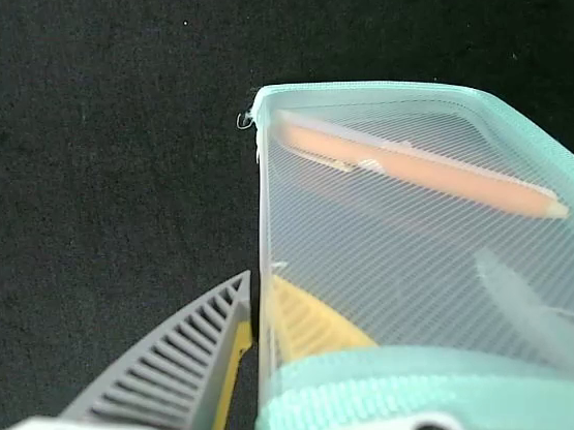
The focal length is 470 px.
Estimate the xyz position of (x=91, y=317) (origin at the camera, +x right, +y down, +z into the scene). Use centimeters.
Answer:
(-10.9, 5.7, 26.2)

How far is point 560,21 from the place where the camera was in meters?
0.232

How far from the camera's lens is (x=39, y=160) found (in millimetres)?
249

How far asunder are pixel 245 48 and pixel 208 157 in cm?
5.9

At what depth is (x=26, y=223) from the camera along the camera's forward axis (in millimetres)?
255

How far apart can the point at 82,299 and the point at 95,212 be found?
5.0 centimetres

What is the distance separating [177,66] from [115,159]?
0.192ft

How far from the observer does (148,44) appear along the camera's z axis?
23.7 cm

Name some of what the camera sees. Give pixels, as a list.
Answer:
- mesh pouch (404, 258)

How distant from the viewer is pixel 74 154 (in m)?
0.248

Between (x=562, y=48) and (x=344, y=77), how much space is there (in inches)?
4.23

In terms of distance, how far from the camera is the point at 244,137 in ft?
0.803

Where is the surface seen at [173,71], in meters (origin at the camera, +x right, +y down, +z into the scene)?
(-0.058, -0.073, 0.239)

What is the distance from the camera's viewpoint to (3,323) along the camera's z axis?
0.265 metres

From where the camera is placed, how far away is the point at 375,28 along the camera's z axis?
233 mm
